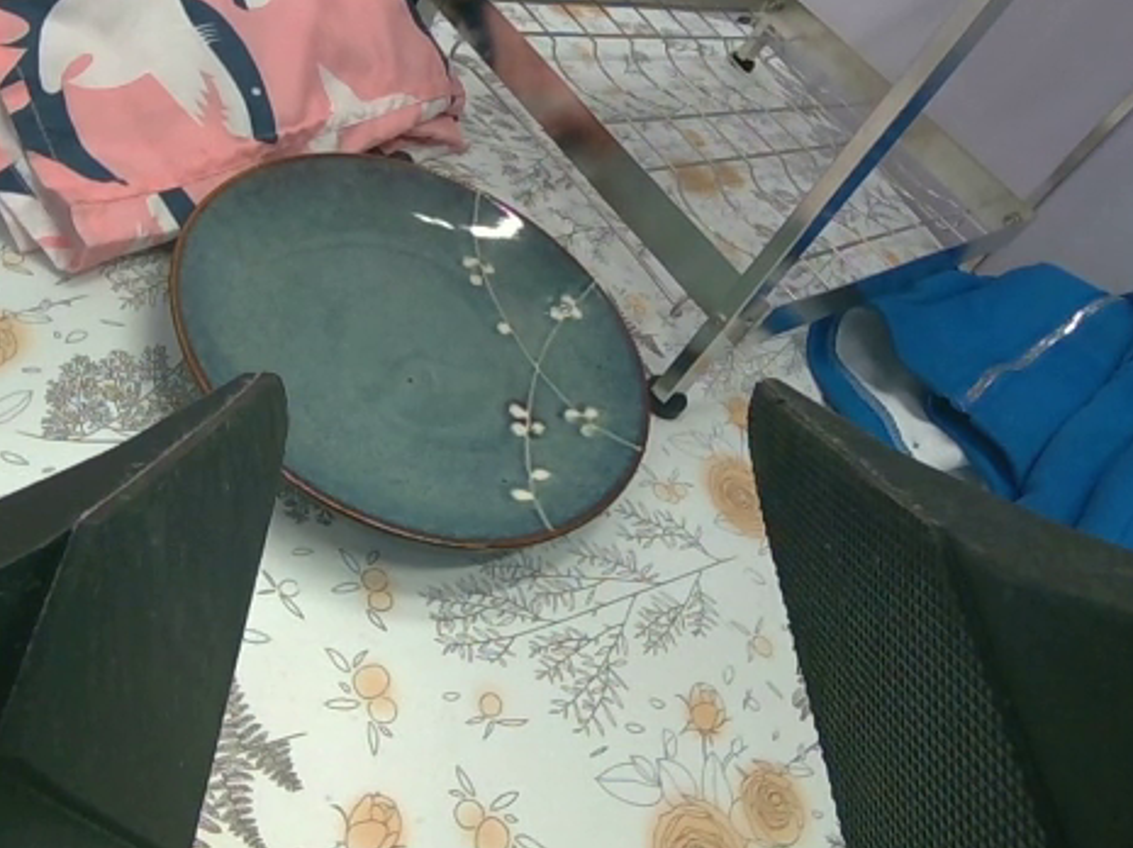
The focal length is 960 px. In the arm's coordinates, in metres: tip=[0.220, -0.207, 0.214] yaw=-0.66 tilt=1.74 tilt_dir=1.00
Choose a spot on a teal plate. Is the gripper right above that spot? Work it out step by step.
Teal plate: at (459, 366)
Going straight down, the gripper lands at: (191, 842)
Offset right in the picture ≈ 0.059 m
Offset up in the picture ≈ 0.199 m
Picture right, in the arm's axes = (cos(yaw), sin(yaw)) = (cos(-0.66), sin(-0.66)) = (0.790, -0.613)
Picture up, in the arm's axes = (-sin(yaw), cos(yaw)) = (0.613, 0.790)
Move = offset right × picture right + offset up × picture up = 0.059 × (0.790, -0.613) + 0.199 × (0.613, 0.790) = (0.169, 0.121) m
Target = tip + move = (0.220, -0.207) + (0.169, 0.121) = (0.389, -0.086) m
Distance to move = √(0.169² + 0.121²) = 0.208 m
Lined up (within 0.02 m)? 0.208 ≥ 0.02, so no
